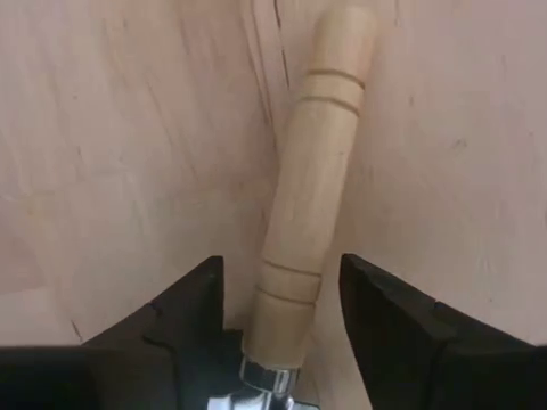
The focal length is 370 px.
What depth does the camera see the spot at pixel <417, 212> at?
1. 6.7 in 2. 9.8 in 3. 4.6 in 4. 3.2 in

3

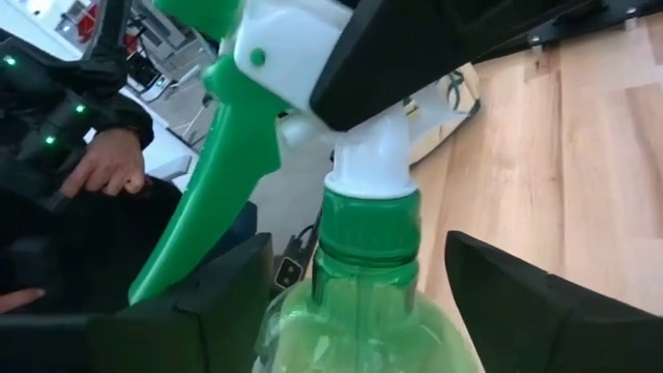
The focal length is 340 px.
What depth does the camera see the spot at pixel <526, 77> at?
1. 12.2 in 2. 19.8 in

2

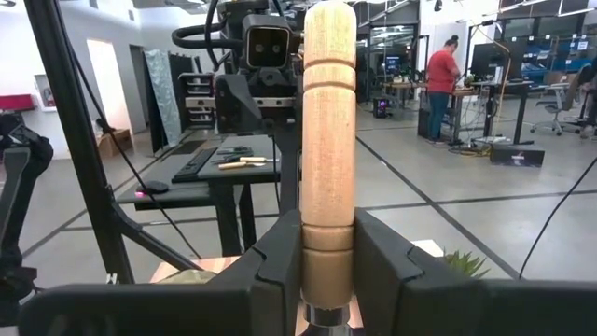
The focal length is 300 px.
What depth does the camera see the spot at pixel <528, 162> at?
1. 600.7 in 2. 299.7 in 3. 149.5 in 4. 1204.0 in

3

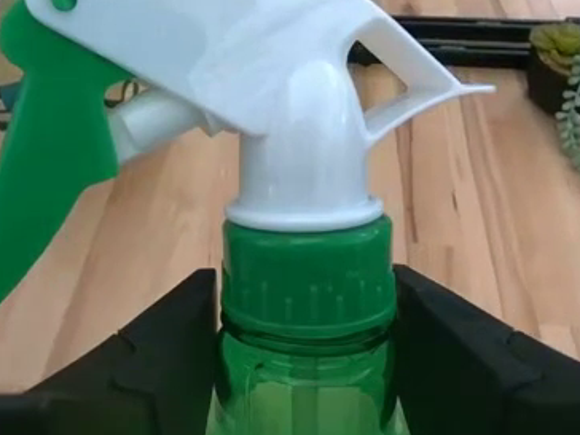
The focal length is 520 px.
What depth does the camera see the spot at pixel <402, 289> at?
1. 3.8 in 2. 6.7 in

1

